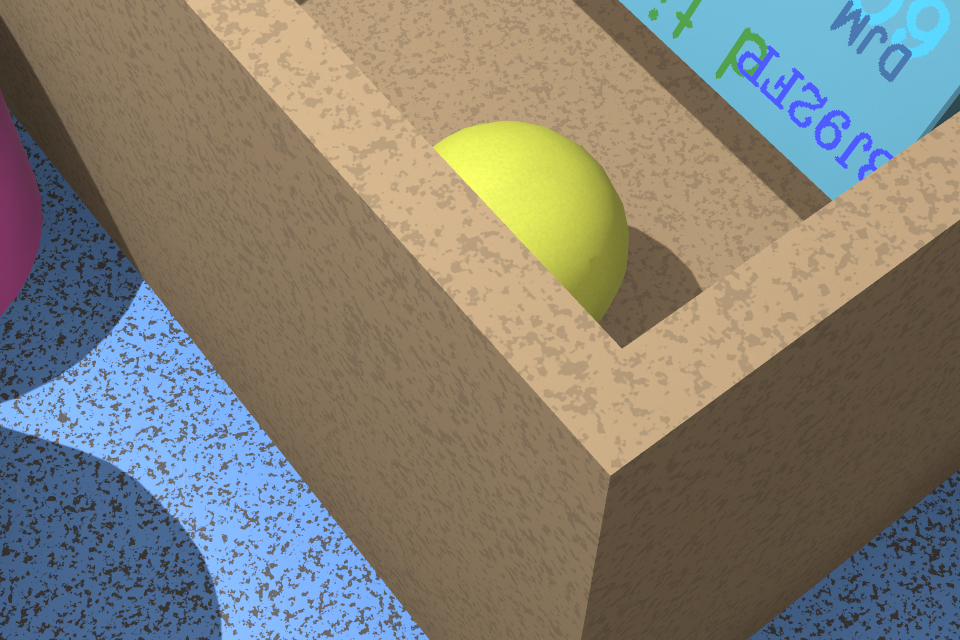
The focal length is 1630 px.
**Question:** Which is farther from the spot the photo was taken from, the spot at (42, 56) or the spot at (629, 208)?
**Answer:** the spot at (629, 208)

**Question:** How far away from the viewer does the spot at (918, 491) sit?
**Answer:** 15.2in

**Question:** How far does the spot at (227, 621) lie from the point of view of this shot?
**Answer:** 15.1in

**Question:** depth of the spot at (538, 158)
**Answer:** 14.7in

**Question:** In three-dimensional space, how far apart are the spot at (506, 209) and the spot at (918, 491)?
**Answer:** 4.7in

